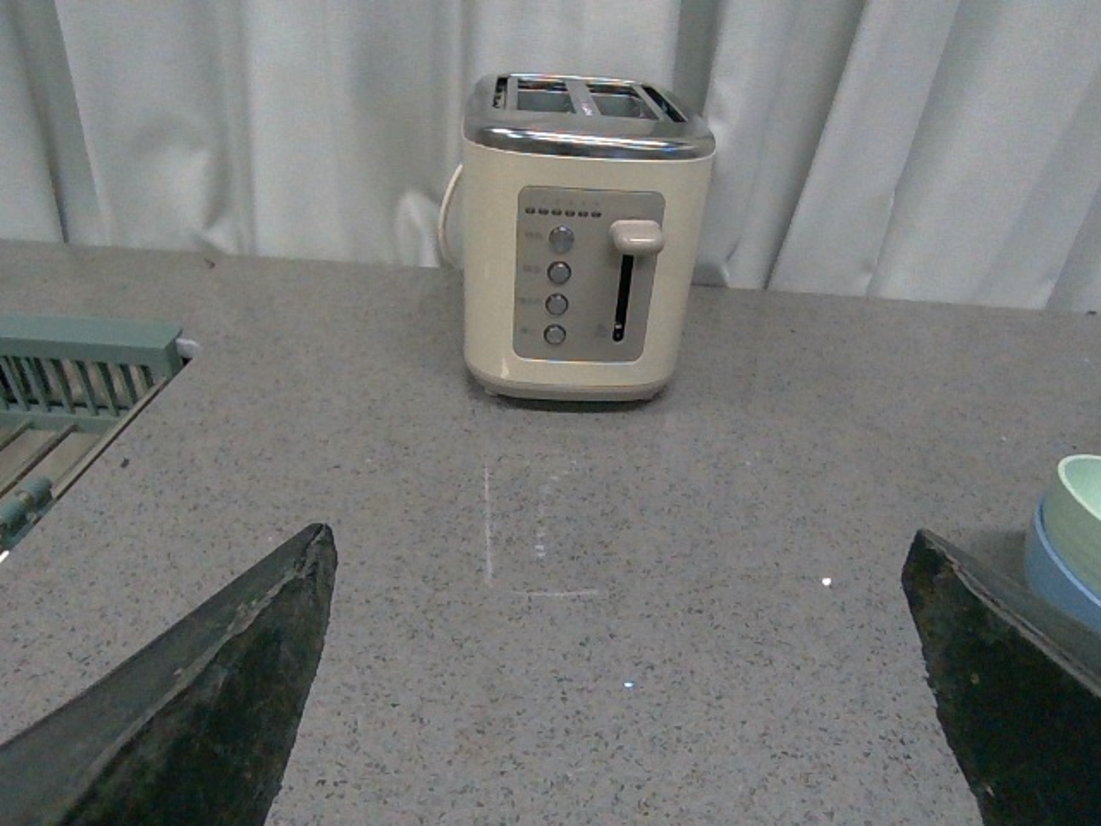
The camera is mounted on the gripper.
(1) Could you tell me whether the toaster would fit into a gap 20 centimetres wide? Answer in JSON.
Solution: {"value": true}
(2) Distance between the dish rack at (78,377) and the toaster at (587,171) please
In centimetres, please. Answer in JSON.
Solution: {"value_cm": 45.3}
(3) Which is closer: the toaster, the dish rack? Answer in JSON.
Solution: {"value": "toaster"}
